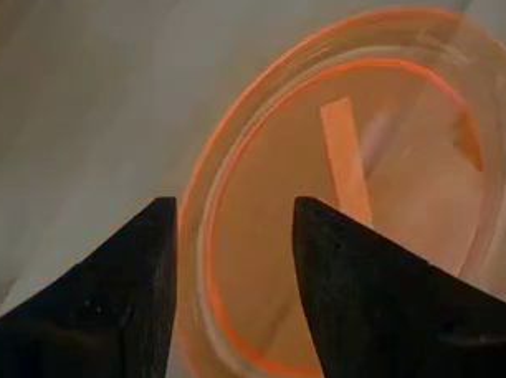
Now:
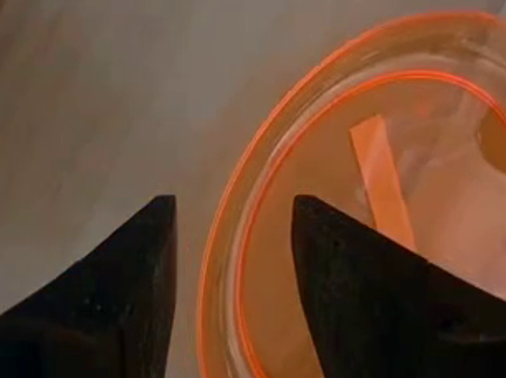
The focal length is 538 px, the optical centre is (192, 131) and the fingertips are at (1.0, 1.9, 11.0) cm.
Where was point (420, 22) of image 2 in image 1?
[392, 15]
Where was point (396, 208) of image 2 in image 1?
[356, 184]
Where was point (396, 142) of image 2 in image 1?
[360, 123]
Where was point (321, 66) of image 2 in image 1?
[296, 49]
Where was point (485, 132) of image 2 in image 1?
[444, 120]
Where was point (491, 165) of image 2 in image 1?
[448, 151]
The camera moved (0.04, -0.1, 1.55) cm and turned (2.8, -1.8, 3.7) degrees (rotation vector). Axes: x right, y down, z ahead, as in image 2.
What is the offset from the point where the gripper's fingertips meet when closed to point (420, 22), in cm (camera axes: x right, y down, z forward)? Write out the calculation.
Same point in image 1: (392, 15)
Lens distortion: small
Without the rotation = (392, 15) rotated by (-2.8, 1.8, -3.7) degrees = (402, 28)
Parallax in x = 402 − 420 = -18 px
Pixels from centre = 402 − 192 = 210 px
Depth = (focal length × move right − pixels from centre × move ahead) / parallax = (538 × 0.04 − 210 × 1.55) / (-18) = (21.52 − 325.5) / (-18) = -303.98 / (-18) = 16.9 cm
Right of the camera = (x − centre x) × depth / focal length = (420 − 192) × 16.9 / 538 = 7.2 cm
Down from the camera = (y − centre y) × depth / focal length = (22 − 131) × 16.9 / 538 = -3.4 cm
From the fingertips = (right, down, depth) − fingertips = (7.2, -3.4, 16.9) − (1.0, 1.9, 11.0) = (6.2, -5.3, 5.9) cm
Between the fingers? no
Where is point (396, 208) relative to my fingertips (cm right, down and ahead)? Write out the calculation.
Same point in image 1: (356, 184)
Lens distortion: small
Without the rotation = (356, 184) rotated by (-2.8, 1.8, -3.7) degrees = (380, 200)
Parallax in x = 380 − 396 = -16 px
Pixels from centre = 380 − 192 = 188 px
Depth = (focal length × move right − pixels from centre × move ahead) / parallax = (538 × 0.04 − 188 × 1.55) / (-16) = (21.52 − 291.4) / (-16) = -269.88 / (-16) = 16.9 cm
Right of the camera = (x − centre x) × depth / focal length = (396 − 192) × 16.9 / 538 = 6.4 cm
Down from the camera = (y − centre y) × depth / focal length = (208 − 131) × 16.9 / 538 = 2.4 cm
From the fingertips = (right, down, depth) − fingertips = (6.4, 2.4, 16.9) − (1.0, 1.9, 11.0) = (5.4, 0.5, 5.9) cm
Between the fingers? no
